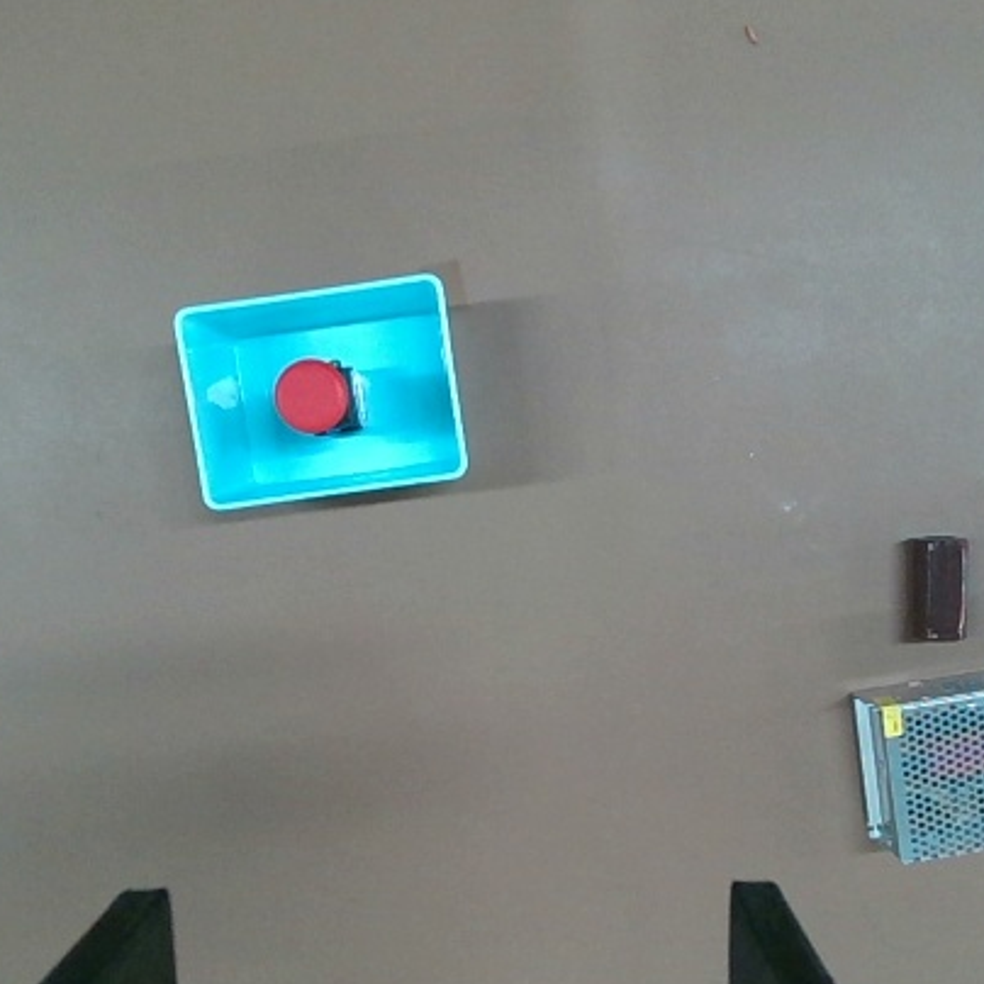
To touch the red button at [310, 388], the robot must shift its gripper 96mm to the left, 117mm up and 333mm forward.
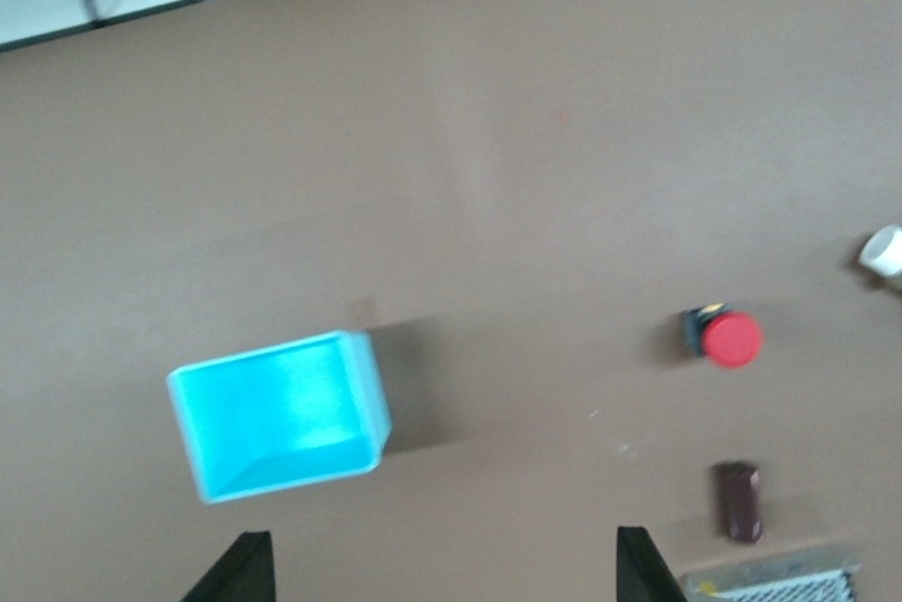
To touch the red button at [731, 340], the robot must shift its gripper 182mm to the right, 29mm up and 245mm forward.
